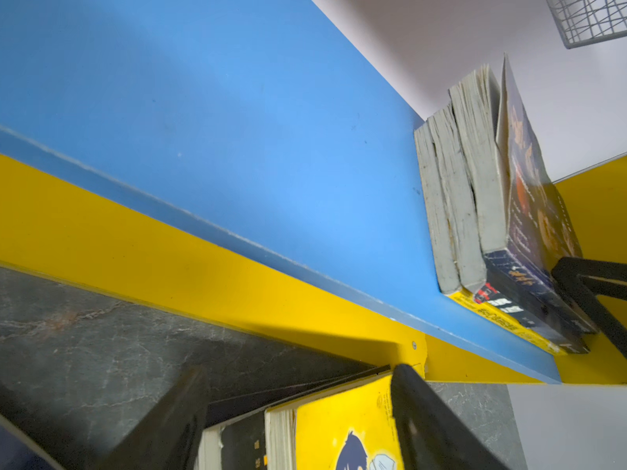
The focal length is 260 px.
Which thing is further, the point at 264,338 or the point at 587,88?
the point at 587,88

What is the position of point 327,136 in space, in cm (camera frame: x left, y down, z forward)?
(-0.8, -5.3, 15.4)

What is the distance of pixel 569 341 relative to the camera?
0.246 metres

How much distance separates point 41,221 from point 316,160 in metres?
0.176

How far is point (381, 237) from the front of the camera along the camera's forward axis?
0.506 feet

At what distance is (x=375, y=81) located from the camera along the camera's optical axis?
0.749ft

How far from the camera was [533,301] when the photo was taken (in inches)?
7.93

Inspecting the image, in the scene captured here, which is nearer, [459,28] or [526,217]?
[526,217]

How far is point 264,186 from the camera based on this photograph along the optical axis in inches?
4.31

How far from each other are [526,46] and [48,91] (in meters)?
0.549

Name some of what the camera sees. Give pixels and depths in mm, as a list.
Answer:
- blue board (239, 142): 108 mm

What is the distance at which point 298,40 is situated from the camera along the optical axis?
0.170 m

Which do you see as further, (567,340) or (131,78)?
(567,340)

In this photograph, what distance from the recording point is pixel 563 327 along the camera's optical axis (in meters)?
0.239

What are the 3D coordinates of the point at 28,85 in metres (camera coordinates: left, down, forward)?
(0.076, -0.037, 0.064)

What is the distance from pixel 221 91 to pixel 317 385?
0.811 feet

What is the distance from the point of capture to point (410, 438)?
3.29 inches

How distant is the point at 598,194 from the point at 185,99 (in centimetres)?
40.6
